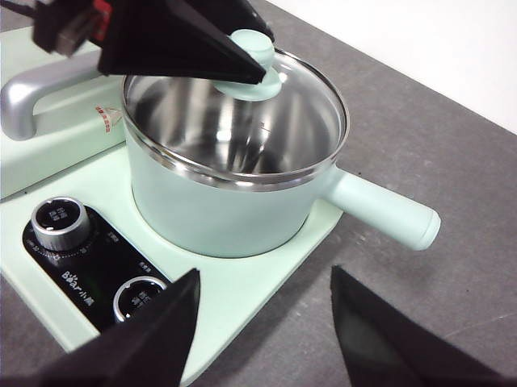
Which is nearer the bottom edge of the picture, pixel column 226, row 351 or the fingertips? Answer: pixel column 226, row 351
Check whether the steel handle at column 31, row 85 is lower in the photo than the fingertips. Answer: no
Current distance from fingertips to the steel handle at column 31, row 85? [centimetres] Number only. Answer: 22.7
